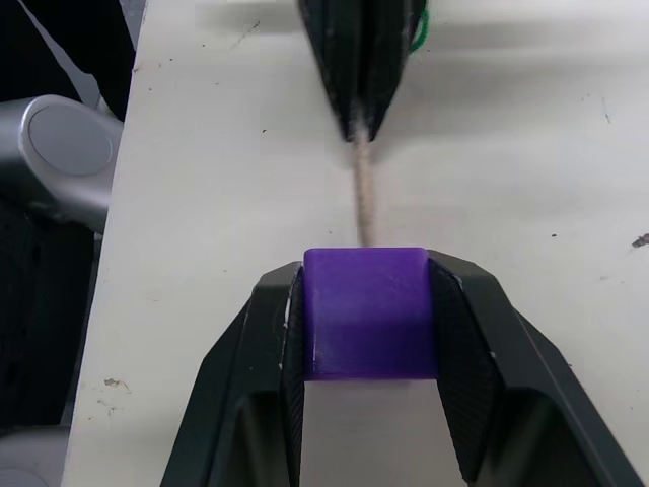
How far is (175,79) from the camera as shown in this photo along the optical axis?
151 mm

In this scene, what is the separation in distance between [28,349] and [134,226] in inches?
7.48

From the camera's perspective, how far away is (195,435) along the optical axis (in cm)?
5.6

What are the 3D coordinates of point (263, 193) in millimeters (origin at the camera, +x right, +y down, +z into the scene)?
(-19, -15, 126)

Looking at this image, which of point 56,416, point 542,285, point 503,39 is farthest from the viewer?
point 56,416

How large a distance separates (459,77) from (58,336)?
0.949ft

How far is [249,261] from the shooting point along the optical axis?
0.386 feet

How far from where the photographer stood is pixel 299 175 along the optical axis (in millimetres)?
128

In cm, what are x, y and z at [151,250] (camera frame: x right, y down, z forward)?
(-5.3, 0.3, 12.1)

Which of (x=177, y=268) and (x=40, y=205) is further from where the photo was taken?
(x=40, y=205)

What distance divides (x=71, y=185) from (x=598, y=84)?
0.311 meters

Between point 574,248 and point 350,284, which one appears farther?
point 574,248

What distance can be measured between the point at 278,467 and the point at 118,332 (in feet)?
0.230

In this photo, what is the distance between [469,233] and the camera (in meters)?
0.118

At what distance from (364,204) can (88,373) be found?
0.091 meters

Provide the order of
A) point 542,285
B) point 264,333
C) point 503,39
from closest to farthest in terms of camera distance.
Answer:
point 264,333, point 542,285, point 503,39

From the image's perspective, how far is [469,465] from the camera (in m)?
0.067

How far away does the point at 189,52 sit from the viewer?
15.7 cm

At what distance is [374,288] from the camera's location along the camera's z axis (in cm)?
8.4

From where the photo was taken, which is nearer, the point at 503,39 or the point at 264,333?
the point at 264,333

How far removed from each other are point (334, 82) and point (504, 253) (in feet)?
0.223

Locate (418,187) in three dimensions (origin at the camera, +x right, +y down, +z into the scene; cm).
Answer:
(2.9, -1.7, 12.4)

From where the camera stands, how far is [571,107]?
5.36 inches
